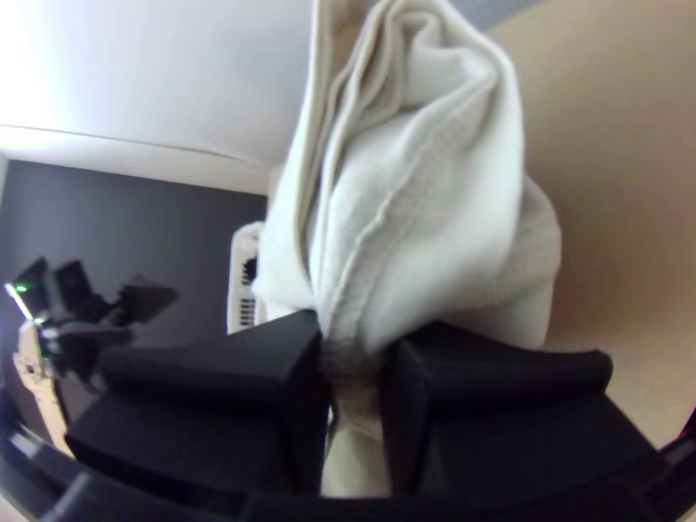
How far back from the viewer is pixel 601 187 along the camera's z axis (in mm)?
176

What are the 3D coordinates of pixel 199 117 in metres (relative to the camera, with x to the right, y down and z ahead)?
(-0.391, -0.362, 0.744)

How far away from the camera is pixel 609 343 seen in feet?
0.545

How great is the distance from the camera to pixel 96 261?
1.267 meters

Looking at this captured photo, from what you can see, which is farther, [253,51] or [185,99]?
[185,99]

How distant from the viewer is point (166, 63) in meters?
0.490

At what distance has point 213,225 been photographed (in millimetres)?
1590

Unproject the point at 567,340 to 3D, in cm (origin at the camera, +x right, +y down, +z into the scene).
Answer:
(15.4, 6.2, 19.4)

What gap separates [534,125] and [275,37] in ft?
1.422

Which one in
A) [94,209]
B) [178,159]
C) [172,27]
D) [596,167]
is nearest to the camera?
[596,167]

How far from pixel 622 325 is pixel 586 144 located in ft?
0.429

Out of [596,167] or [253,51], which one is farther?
[253,51]

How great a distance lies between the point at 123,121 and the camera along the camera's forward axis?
727mm

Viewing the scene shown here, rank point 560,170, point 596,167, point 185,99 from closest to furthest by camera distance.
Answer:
point 596,167
point 560,170
point 185,99

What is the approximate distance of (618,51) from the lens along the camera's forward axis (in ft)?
0.480

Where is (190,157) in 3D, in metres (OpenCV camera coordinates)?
(-0.576, -0.363, 1.069)

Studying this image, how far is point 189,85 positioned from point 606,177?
2.421ft

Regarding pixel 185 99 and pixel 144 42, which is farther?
pixel 185 99

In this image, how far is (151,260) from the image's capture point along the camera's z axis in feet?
4.681

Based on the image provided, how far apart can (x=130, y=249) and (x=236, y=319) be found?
0.735m

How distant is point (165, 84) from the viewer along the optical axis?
569 millimetres

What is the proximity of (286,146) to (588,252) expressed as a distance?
0.915 meters

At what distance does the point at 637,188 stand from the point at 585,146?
0.053m
